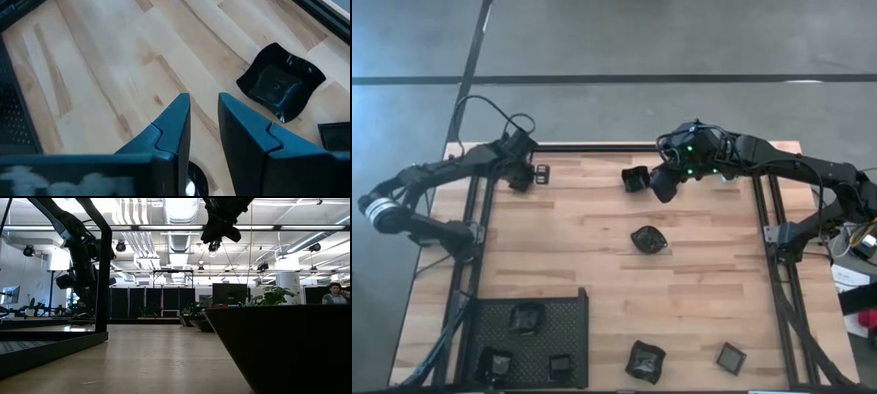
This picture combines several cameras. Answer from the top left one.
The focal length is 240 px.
Question: whats the distance gripper tips -> the square plate at (346, 134)
I need it in cm. Reply in plain English.
Answer: It's 27.7 centimeters.

Question: I need to line up with the wavy plate at (280, 87). How far sideways in cm? Reply in plain English.
Answer: 12.4 centimeters to the right.

